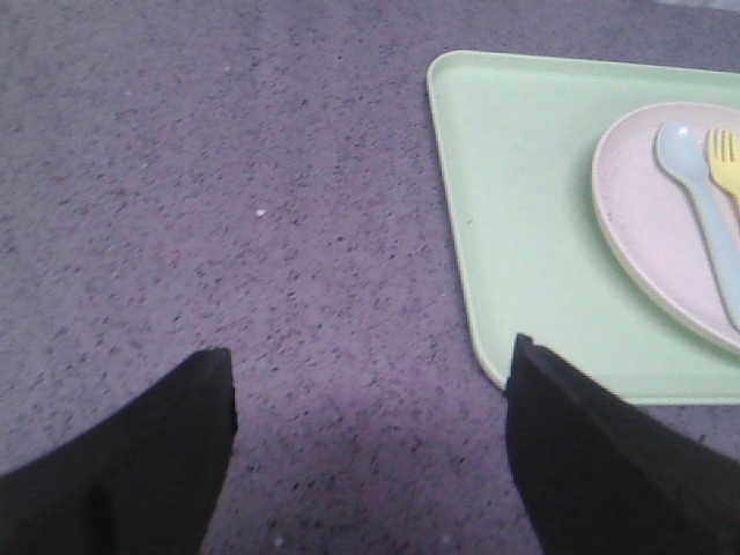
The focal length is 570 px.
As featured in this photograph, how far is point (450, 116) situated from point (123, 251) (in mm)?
228

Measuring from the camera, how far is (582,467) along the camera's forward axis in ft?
0.28

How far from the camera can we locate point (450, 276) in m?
0.32

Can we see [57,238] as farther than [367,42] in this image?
No

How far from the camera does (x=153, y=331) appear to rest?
0.922 feet

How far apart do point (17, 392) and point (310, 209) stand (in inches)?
6.71

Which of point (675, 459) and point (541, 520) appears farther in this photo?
point (541, 520)

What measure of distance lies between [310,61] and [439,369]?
242 millimetres

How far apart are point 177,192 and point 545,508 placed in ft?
0.93

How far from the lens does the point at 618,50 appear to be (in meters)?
0.47

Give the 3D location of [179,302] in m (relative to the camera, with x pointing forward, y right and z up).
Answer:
(0.292, -0.098, -0.026)

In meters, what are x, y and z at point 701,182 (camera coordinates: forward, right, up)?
(0.377, 0.217, 0.046)

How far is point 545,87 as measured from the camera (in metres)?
0.42

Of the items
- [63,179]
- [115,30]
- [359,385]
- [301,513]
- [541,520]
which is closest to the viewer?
[541,520]

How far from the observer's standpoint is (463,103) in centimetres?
40.3

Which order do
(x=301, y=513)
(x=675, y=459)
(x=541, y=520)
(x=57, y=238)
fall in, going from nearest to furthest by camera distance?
(x=675, y=459)
(x=541, y=520)
(x=301, y=513)
(x=57, y=238)

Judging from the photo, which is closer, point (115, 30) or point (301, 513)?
point (301, 513)

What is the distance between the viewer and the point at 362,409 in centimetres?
27.4

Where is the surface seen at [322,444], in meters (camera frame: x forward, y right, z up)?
(0.263, -0.023, -0.089)

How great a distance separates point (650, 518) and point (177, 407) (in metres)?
0.07

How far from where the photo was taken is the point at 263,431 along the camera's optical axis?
0.26 metres

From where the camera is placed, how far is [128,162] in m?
0.34

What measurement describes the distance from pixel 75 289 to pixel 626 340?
29.2cm
